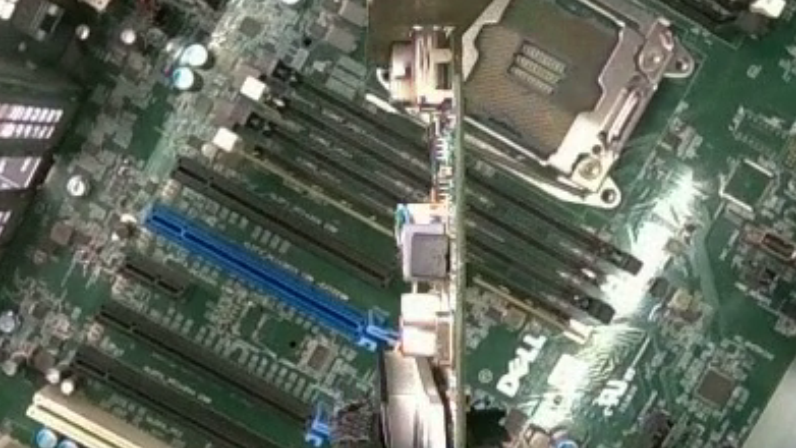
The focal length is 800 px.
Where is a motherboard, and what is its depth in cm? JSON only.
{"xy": [180, 322], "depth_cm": 30.3}
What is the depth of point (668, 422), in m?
0.299
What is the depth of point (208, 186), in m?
0.290
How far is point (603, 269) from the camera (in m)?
0.300
